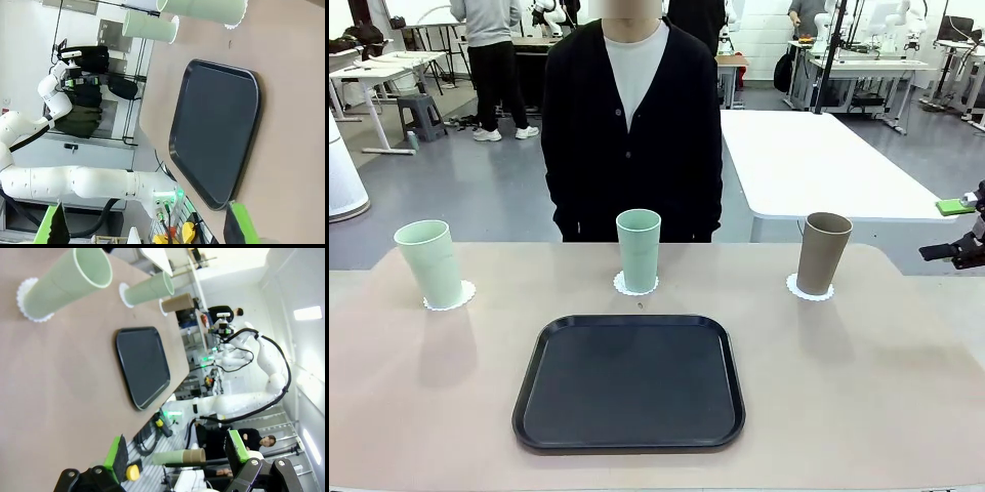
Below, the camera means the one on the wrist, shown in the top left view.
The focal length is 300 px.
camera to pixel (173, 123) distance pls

Around 79.4 centimetres.

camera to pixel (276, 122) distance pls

Around 42.9 centimetres.

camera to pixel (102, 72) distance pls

Around 413.9 centimetres.

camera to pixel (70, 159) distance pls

Around 439.1 centimetres.

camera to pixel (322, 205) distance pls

Around 31.8 centimetres.

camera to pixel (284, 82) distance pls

Around 42.1 centimetres.

